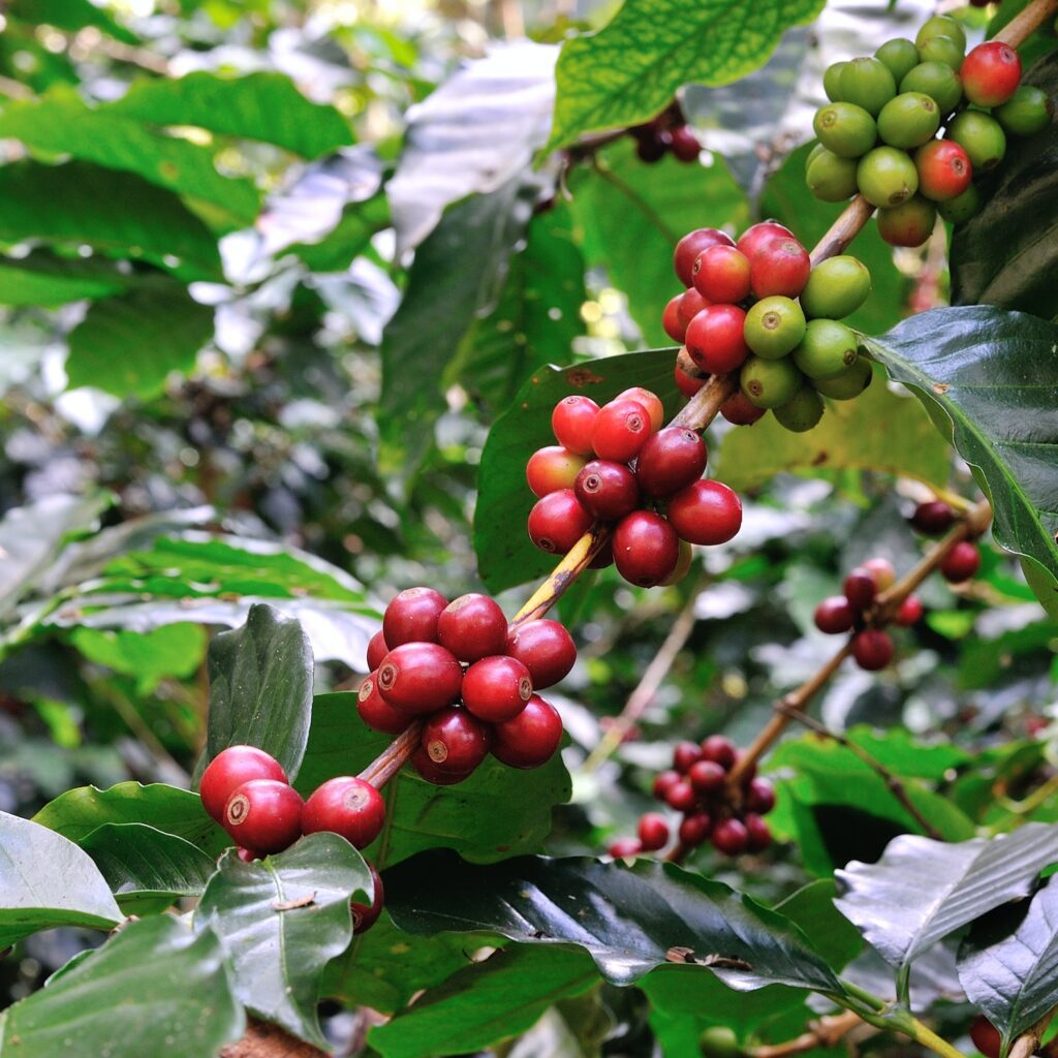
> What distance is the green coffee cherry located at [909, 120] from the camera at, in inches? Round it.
13
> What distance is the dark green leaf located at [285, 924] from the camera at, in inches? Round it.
10
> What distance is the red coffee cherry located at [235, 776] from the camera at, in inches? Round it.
11
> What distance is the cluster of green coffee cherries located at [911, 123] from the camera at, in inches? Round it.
13
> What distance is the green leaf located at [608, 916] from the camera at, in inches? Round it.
13
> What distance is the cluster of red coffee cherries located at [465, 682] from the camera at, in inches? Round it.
11
